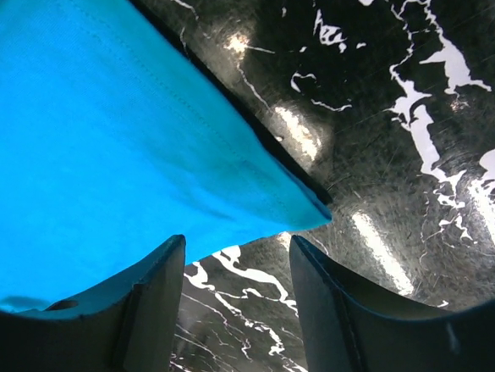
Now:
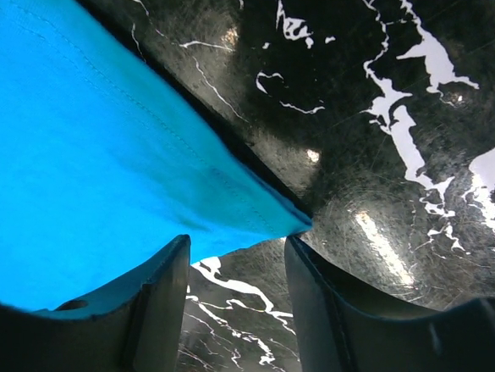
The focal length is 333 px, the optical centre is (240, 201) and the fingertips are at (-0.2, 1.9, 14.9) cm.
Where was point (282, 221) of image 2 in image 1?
[304, 212]
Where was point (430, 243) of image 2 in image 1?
[440, 233]
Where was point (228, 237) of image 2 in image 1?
[251, 226]
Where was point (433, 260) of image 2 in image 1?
[443, 249]
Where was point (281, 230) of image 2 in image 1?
[301, 221]
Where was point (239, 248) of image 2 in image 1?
[260, 237]
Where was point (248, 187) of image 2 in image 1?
[275, 178]
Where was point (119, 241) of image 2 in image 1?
[144, 230]
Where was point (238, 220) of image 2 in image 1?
[262, 210]
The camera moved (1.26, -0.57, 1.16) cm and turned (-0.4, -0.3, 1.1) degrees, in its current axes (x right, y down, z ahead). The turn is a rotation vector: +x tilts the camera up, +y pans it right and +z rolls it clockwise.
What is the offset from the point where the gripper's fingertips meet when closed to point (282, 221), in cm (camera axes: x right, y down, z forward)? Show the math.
Same point in image 1: (304, 212)
Lens distortion: small
Corrected for the turn = (304, 212) rotated by (0.4, 0.3, -1.1) degrees = (306, 208)
Shift in x = 306 - 282 = 24 px
Pixels from centre = 306 - 240 = 66 px
Depth = (focal length * move right - pixels from centre * move ahead) / shift = (333 * 1.26 - 66 * 1.16) / 24 = (419.58 - 76.56) / 24 = 343.02 / 24 = 14.3 cm
Right of the camera = (x - centre x) * depth / focal length = (282 - 240) * 14.3 / 333 = 1.8 cm
Down from the camera = (y - centre y) * depth / focal length = (221 - 201) * 14.3 / 333 = 0.9 cm
Offset = (right, down, depth) - fingertips = (1.8, 0.9, 14.3) - (-0.2, 1.9, 14.9) = (2.0, -1.0, -0.6) cm
If I closed now, would that point be between the fingertips? maybe
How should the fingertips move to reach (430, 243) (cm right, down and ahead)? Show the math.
Same point in image 1: (440, 233)
Lens distortion: small
Corrected for the turn = (440, 233) rotated by (0.4, 0.3, -1.1) degrees = (443, 227)
Shift in y = 227 - 243 = -16 px
Pixels from centre = 227 - 201 = 26 px
Depth = (focal length * move down - pixels from centre * move ahead) / shift = (333 * (-0.57) - 26 * 1.16) / (-16) = (-189.81 - 30.16) / (-16) = -219.97 / (-16) = 13.7 cm
Right of the camera = (x - centre x) * depth / focal length = (430 - 240) * 13.7 / 333 = 7.8 cm
Down from the camera = (y - centre y) * depth / focal length = (243 - 201) * 13.7 / 333 = 1.7 cm
Offset = (right, down, depth) - fingertips = (7.8, 1.7, 13.7) - (-0.2, 1.9, 14.9) = (8.0, -0.2, -1.2) cm
If I closed now, would that point be between the fingertips? no
